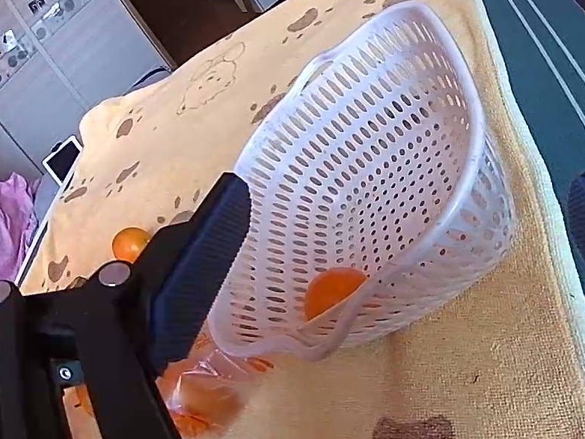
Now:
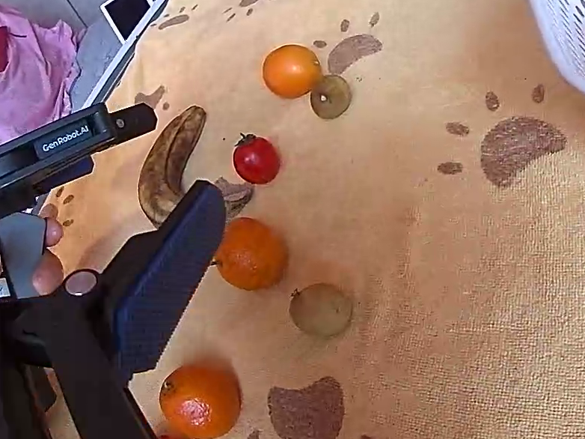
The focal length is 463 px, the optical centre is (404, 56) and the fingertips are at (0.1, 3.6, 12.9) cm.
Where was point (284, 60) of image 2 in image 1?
[125, 240]
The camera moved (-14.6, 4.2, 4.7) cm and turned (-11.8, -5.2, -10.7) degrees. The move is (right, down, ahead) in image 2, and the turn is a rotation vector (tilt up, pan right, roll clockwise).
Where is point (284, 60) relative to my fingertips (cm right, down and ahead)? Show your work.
In image 1: (125, 240)
Lens distortion: too large to triangulate
Estimated depth ≈ 31.8 cm
Right of the camera ≈ -8.4 cm
Down from the camera ≈ 0.2 cm
From the fingertips = (right, down, depth) - fingertips = (-8.4, 0.2, 31.8) - (0.1, 3.6, 12.9) = (-8.5, -3.4, 18.9) cm
Between the fingers? no
